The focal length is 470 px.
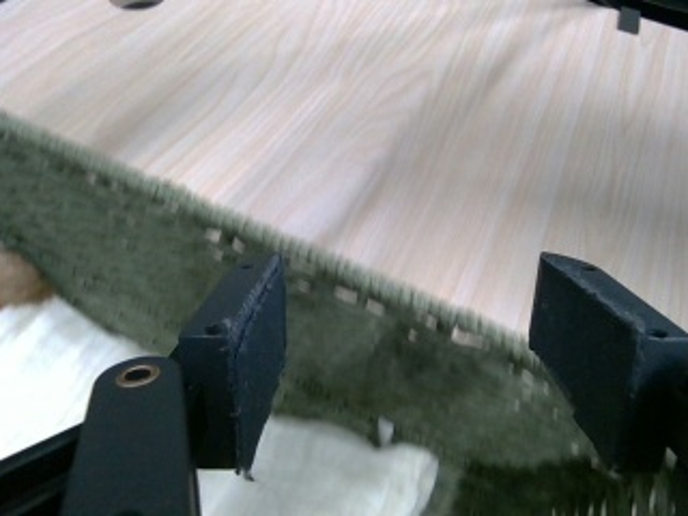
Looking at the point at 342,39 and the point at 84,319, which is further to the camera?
the point at 342,39

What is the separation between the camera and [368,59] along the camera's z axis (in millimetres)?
409

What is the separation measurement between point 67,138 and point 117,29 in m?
0.14

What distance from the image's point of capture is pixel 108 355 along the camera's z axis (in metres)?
0.25

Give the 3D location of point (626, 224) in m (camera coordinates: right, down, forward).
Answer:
(0.201, -0.024, 0.319)

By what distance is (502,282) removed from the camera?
0.948ft

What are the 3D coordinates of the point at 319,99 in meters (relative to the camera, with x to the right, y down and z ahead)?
(-0.019, -0.126, 0.374)

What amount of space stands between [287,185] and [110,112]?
148 millimetres

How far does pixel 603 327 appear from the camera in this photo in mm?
76

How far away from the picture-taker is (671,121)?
0.39 m

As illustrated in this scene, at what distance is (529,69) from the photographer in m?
0.41

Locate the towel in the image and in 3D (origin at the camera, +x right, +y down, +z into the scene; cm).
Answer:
(11, 364), at (-16.4, 5.3, 23.9)

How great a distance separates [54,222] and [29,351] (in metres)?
0.07

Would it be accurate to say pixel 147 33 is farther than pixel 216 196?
Yes

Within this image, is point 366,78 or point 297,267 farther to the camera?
point 366,78

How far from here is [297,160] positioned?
0.34 metres

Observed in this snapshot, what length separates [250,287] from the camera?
87mm

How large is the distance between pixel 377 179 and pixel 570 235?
139mm
